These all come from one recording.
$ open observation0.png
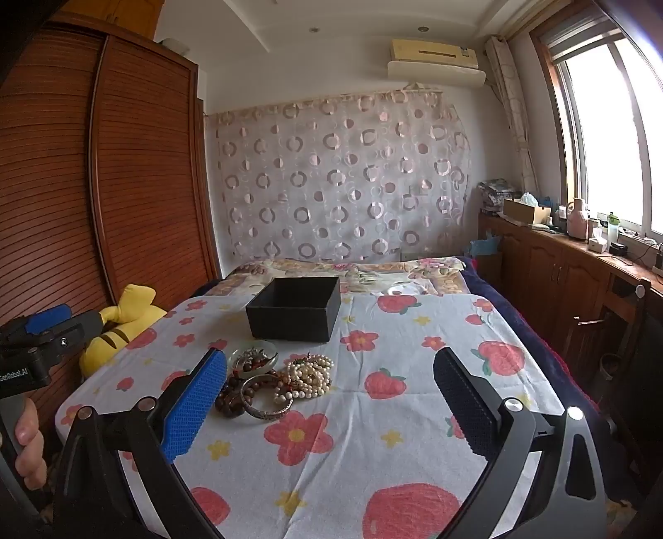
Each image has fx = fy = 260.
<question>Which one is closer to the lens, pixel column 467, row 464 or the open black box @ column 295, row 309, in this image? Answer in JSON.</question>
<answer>{"estimate": "pixel column 467, row 464"}</answer>
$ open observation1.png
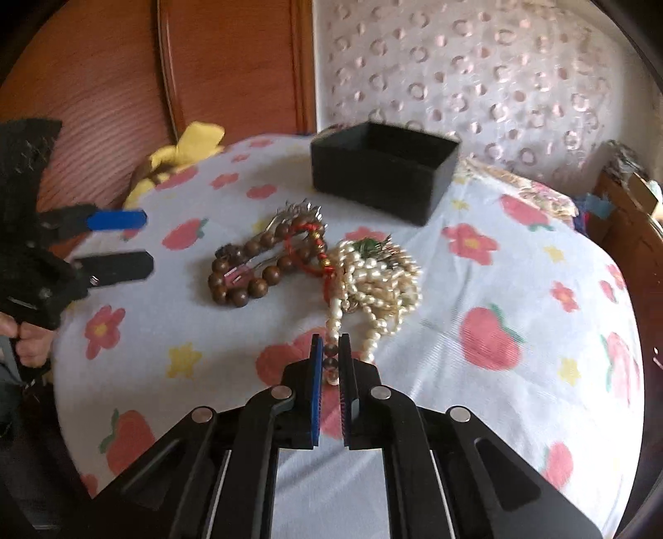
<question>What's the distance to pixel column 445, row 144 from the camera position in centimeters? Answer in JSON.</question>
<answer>{"estimate_cm": 24.9}</answer>
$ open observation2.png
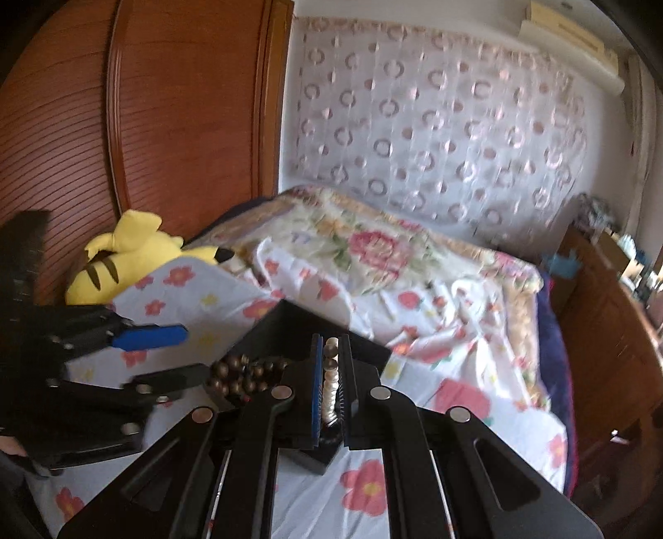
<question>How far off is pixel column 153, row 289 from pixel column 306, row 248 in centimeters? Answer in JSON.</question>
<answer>{"estimate_cm": 65.0}</answer>
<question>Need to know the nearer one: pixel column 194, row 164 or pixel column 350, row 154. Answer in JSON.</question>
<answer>{"estimate": "pixel column 194, row 164"}</answer>
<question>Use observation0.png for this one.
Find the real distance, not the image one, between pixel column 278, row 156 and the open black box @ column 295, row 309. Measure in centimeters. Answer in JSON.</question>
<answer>{"estimate_cm": 205.4}</answer>
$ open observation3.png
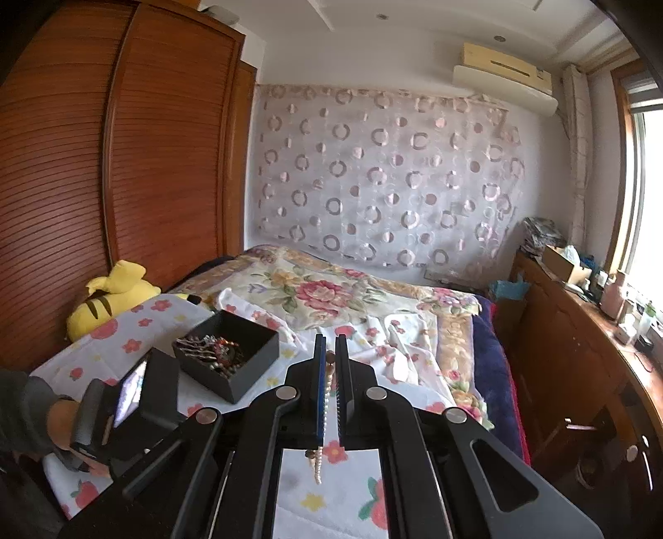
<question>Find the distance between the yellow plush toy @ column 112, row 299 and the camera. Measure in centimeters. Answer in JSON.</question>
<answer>{"estimate_cm": 62.2}</answer>
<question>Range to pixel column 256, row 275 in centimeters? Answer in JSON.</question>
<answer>{"estimate_cm": 125.2}</answer>
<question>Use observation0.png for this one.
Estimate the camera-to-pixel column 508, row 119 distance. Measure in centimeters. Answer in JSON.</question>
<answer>{"estimate_cm": 142.2}</answer>
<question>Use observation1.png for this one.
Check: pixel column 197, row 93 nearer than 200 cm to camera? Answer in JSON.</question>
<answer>{"estimate": true}</answer>
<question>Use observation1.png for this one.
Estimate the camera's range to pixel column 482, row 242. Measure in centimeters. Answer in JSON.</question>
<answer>{"estimate_cm": 20.5}</answer>
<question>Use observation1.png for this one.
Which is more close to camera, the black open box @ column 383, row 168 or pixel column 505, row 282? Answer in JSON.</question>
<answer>{"estimate": "pixel column 505, row 282"}</answer>
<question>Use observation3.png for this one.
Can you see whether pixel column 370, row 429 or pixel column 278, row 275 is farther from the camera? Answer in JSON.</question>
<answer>{"estimate": "pixel column 278, row 275"}</answer>
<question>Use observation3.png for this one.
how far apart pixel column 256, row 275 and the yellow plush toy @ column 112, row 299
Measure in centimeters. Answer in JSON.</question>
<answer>{"estimate_cm": 72.8}</answer>
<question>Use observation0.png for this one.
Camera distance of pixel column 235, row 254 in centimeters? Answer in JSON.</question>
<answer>{"estimate_cm": 238.8}</answer>
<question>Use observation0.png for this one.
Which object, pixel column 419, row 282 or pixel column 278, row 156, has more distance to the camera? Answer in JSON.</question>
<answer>{"estimate": "pixel column 278, row 156"}</answer>
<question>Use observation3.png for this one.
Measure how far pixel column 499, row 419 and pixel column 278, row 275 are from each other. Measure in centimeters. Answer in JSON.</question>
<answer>{"estimate_cm": 115.7}</answer>
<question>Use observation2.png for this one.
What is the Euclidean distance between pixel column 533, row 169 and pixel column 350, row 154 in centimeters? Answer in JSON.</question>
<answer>{"estimate_cm": 142.0}</answer>
